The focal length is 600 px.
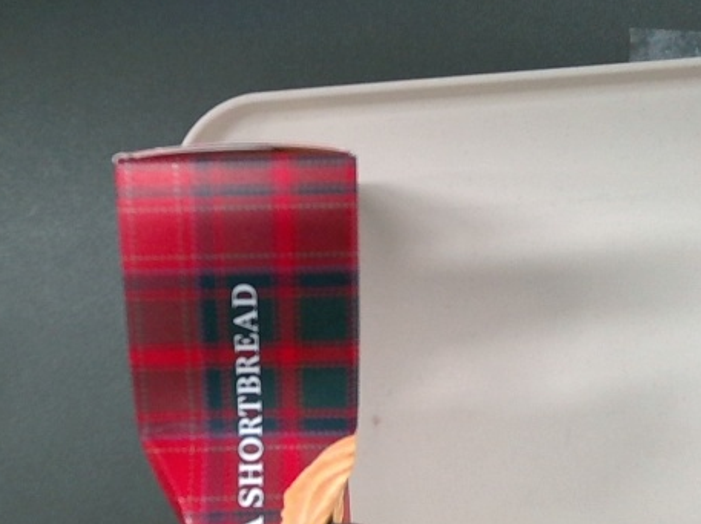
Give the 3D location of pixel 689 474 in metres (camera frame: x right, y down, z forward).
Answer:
(0.143, 0.090, 0.253)

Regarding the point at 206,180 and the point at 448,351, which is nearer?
the point at 206,180

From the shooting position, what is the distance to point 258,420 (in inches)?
4.07

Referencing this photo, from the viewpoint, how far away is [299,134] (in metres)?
0.23

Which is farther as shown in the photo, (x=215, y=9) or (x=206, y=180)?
(x=215, y=9)

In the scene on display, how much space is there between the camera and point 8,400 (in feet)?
0.74

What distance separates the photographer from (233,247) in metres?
0.10

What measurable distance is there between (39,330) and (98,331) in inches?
0.93

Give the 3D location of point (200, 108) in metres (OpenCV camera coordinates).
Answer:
(-0.058, -0.059, 0.230)

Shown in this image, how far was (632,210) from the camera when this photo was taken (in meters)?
0.25

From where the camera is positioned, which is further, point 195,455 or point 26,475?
point 26,475

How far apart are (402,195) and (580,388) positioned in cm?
10.8

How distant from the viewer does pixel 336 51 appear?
0.767 feet

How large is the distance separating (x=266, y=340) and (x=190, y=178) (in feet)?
0.10

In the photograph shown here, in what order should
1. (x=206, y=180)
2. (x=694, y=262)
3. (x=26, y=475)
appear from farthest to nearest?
1. (x=694, y=262)
2. (x=26, y=475)
3. (x=206, y=180)

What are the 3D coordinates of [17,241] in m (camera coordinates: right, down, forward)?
(-0.130, -0.008, 0.225)

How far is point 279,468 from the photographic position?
4.10 inches

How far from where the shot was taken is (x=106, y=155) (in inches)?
8.93

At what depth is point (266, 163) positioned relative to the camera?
101 mm

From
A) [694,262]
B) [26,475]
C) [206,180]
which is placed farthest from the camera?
[694,262]

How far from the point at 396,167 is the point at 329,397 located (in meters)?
0.15

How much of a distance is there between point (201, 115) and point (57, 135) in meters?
0.06

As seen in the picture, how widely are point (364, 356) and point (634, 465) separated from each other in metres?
0.12
